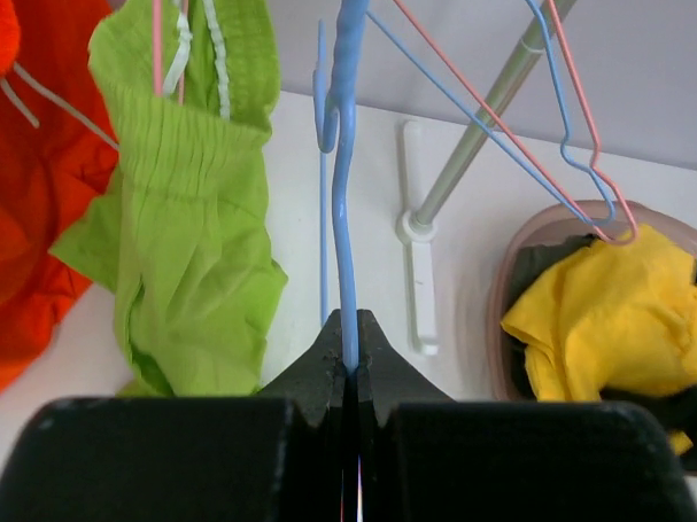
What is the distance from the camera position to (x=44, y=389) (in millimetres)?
487

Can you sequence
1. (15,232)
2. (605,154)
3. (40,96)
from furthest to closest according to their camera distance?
1. (605,154)
2. (40,96)
3. (15,232)

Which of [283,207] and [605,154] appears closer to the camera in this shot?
[283,207]

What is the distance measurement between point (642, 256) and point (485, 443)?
585mm

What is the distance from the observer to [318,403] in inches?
2.95

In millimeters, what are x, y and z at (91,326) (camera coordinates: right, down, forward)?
(-298, 76, 522)

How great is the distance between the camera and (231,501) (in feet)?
0.10

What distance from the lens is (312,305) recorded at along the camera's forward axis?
0.59 meters

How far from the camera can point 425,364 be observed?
592 millimetres

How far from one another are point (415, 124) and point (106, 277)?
0.51 m

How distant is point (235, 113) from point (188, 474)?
16.91 inches

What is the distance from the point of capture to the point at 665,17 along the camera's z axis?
0.57 m

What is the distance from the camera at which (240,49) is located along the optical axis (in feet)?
1.41

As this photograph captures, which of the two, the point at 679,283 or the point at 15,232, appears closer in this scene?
the point at 15,232

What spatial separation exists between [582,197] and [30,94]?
2.610 feet

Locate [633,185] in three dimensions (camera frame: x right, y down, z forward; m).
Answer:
(0.529, -0.141, 0.812)

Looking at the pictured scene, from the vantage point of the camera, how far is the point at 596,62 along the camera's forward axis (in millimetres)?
644

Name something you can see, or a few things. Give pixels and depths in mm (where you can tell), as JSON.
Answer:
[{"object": "orange shorts", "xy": [33, 194], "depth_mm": 455}, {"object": "lime green shorts", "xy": [192, 251]}, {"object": "blue hanger", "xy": [340, 194]}]
